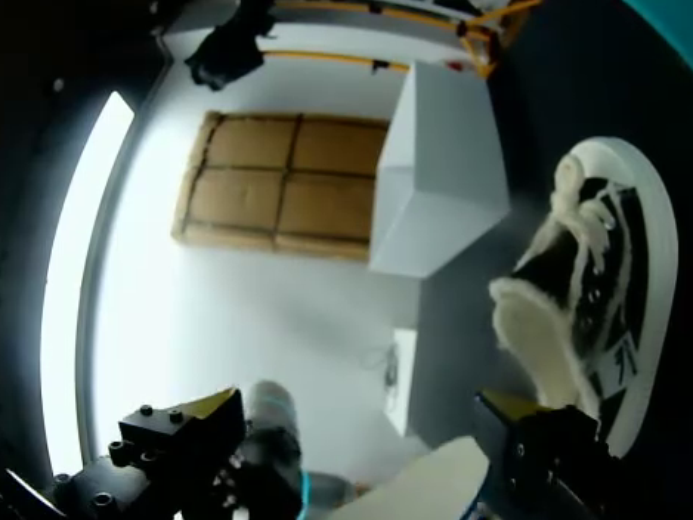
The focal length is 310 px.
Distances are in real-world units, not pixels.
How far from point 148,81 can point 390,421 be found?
2.86 meters

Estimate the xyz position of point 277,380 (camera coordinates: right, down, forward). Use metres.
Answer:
(-0.353, 0.595, 1.462)

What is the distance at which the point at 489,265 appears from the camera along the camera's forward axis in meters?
0.42

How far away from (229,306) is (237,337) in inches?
6.44

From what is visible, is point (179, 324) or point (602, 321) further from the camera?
point (179, 324)

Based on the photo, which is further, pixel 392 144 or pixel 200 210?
pixel 200 210

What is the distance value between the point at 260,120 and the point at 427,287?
4.791 feet

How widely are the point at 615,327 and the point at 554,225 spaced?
0.08 m

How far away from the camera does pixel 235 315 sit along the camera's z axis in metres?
1.52

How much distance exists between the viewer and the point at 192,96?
1819 mm

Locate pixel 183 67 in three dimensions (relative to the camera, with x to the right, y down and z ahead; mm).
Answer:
(-1292, -1551, 1898)

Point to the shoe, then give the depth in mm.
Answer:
(597, 305), 133 mm

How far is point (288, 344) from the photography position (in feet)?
4.93

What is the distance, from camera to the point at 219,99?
180.7cm

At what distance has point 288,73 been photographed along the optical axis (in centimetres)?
184.8

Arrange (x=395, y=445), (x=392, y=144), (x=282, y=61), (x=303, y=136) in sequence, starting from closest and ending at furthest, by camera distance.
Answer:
(x=392, y=144), (x=395, y=445), (x=303, y=136), (x=282, y=61)

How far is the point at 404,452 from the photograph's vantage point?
55.75 inches

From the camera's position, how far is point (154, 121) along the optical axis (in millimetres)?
1773
